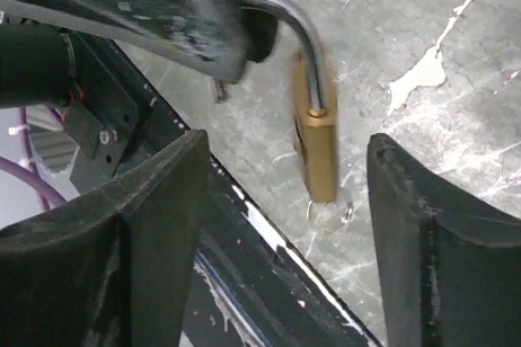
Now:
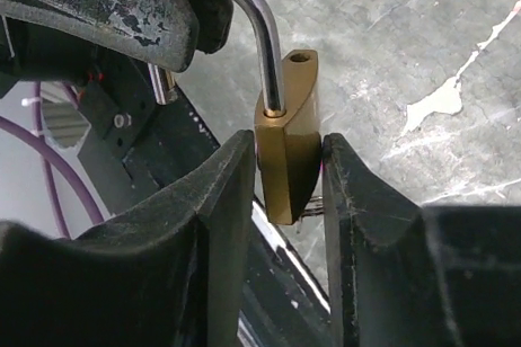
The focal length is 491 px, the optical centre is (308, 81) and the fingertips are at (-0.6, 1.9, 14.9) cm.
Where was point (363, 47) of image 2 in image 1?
[339, 29]
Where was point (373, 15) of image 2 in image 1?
out of view
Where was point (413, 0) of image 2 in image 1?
out of view
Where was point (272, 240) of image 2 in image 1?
[271, 240]
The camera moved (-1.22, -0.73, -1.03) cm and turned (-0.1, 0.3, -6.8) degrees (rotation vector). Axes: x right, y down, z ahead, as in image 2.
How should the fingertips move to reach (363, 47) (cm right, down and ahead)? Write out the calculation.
Match in image 1: (339, 29)
Lens distortion: small
With the camera's turn undone = (339, 29) rotated by (0.1, -0.3, 6.8) degrees = (342, 32)
Disparity in x = 342 − 363 = -21 px
Pixels from centre = 342 − 308 = 34 px
Depth = (focal length × move right − pixels from centre × move ahead) ÷ disparity = (491 × (-1.22) − 34 × (-1.03)) ÷ (-21) = (-599.02 − (-35.02)) ÷ (-21) = -564 ÷ (-21) = 26.9 cm
Right of the camera = (x − centre x) × depth ÷ focal length = (363 − 308) × 26.9 ÷ 491 = 3.0 cm
Down from the camera = (y − centre y) × depth ÷ focal length = (47 − 81) × 26.9 ÷ 491 = -1.9 cm
Offset = (right, down, depth) − fingertips = (3.0, -1.9, 26.9) − (-0.6, 1.9, 14.9) = (3.6, -3.8, 12.0) cm
Between the fingers? no
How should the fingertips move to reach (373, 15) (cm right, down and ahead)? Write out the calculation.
Match in image 1: out of view, so can't triangulate
Depth ≈ 26.2 cm
Right of the camera = (x − centre x) × depth ÷ focal length = (373 − 308) × 26.2 ÷ 491 = 3.5 cm
Down from the camera = (y − centre y) × depth ÷ focal length = (15 − 81) × 26.2 ÷ 491 = -3.5 cm
Offset = (right, down, depth) − fingertips = (3.5, -3.5, 26.2) − (-0.6, 1.9, 14.9) = (4.1, -5.4, 11.3) cm
Between the fingers? no
